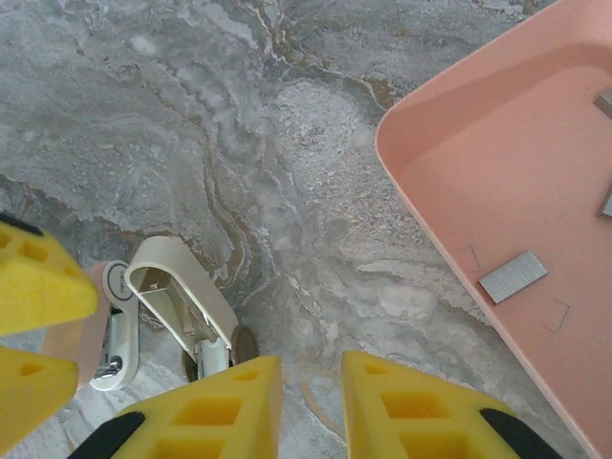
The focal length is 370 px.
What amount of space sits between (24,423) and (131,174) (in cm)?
16.8

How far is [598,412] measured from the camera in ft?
0.459

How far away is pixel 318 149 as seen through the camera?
213 millimetres

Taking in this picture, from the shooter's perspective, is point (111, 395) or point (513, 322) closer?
point (513, 322)

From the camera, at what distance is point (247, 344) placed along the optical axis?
17.5 cm

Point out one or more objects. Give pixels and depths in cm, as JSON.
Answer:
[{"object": "stapler", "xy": [177, 291], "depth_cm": 14.7}, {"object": "staples", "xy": [513, 276], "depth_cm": 15.8}, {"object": "salmon-pink tray", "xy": [459, 162], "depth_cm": 18.6}]

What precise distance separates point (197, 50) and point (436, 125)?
186 millimetres

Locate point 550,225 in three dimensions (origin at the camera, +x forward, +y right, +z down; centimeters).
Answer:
(16.5, 10.8, -0.2)

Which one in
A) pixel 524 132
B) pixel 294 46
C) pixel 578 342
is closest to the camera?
pixel 578 342

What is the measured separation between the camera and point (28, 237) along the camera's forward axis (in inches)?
5.85

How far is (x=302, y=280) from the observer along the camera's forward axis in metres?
0.190

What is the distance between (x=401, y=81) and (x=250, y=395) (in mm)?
195

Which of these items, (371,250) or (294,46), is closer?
(371,250)

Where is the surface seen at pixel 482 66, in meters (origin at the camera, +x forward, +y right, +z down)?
(0.162, 0.077, -0.072)

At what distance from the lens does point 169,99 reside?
260 mm

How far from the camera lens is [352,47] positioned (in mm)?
231

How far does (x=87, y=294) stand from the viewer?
0.499ft

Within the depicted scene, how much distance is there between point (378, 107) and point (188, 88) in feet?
0.441
